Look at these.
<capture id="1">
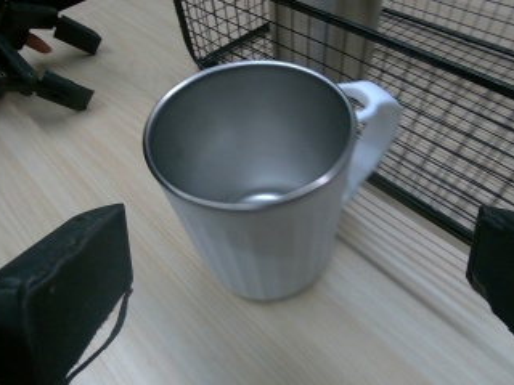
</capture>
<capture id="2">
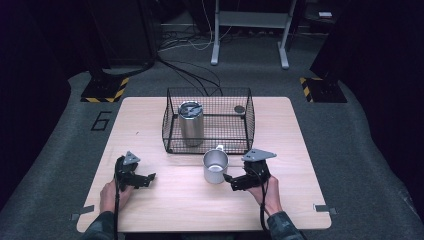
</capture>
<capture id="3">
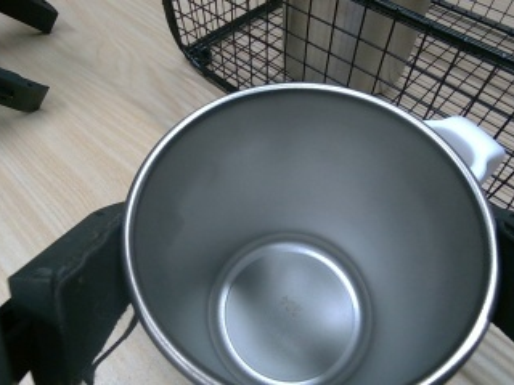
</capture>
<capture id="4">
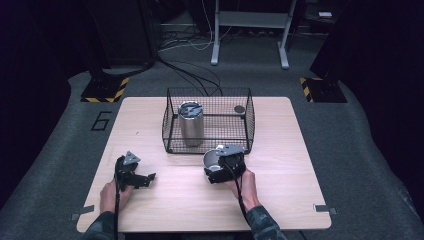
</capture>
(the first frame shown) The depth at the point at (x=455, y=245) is 20.5 centimeters.
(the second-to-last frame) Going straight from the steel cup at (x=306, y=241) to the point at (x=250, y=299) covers 2.7 centimeters.
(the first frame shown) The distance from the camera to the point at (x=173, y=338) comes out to 18.9 centimeters.
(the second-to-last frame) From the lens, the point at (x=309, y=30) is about 19.7 centimeters away.
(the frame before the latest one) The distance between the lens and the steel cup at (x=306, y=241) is 11.9 centimeters.
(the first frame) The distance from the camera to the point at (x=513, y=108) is 27.1 centimeters.
